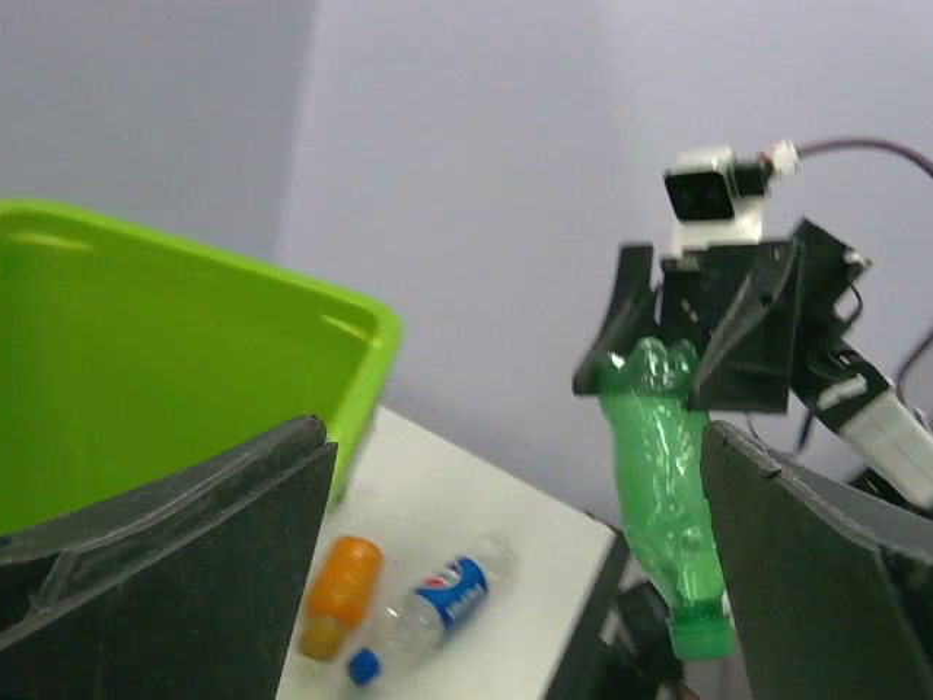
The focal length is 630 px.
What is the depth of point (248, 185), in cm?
94.2
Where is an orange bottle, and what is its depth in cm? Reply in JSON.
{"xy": [341, 591], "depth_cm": 63.1}
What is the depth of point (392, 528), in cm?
79.8
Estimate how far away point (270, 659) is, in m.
0.116
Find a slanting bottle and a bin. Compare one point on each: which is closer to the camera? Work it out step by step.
Slanting bottle: at (646, 378), depth ≈ 32.3 cm
Bin: at (121, 346), depth ≈ 48.7 cm
Depths: 32.3 < 48.7
Closer to the camera: slanting bottle
